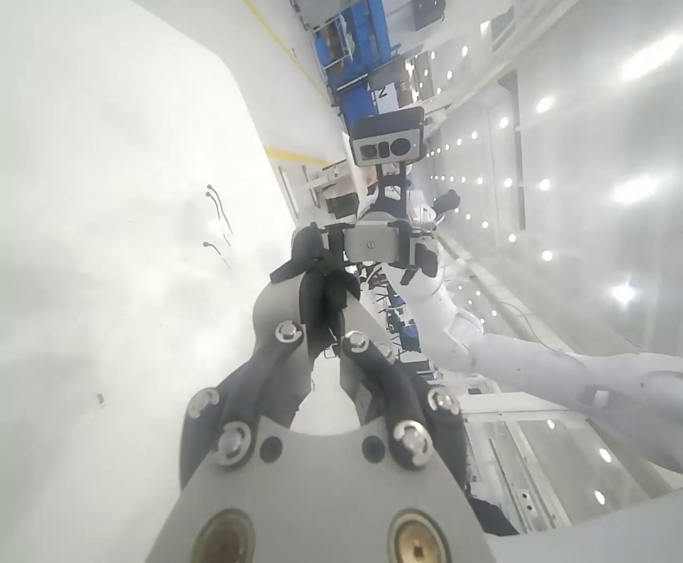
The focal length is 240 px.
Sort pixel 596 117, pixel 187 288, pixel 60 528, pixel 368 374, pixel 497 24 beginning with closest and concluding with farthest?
pixel 368 374 → pixel 60 528 → pixel 187 288 → pixel 596 117 → pixel 497 24

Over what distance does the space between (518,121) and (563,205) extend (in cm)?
190.2

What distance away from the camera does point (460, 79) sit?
5442mm

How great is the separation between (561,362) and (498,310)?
6096mm

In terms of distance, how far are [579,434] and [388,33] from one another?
7880 millimetres

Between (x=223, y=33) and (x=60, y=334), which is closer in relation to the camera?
(x=60, y=334)

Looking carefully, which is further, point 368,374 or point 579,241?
point 579,241

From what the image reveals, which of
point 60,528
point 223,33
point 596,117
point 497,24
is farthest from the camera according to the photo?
point 497,24

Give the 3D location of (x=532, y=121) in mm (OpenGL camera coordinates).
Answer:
(3710, 2884, -4332)

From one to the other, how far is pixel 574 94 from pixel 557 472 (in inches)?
246.19

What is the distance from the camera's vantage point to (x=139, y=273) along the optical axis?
0.247 m

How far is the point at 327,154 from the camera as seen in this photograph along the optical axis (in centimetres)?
399.2

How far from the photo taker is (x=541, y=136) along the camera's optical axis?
4220mm

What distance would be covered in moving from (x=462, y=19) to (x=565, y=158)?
10.553 feet

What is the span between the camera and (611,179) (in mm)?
3354

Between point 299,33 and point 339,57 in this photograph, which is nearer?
point 299,33

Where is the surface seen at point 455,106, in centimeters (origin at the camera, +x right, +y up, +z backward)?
(298.6, 404.7, -557.4)

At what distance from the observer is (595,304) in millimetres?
3788

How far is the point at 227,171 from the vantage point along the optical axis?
42.7 cm

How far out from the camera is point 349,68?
484.4 cm

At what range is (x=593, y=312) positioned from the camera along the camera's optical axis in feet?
12.578

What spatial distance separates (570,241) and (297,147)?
4.700 m

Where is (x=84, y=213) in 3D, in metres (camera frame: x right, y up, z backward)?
(-0.221, 0.060, -0.216)
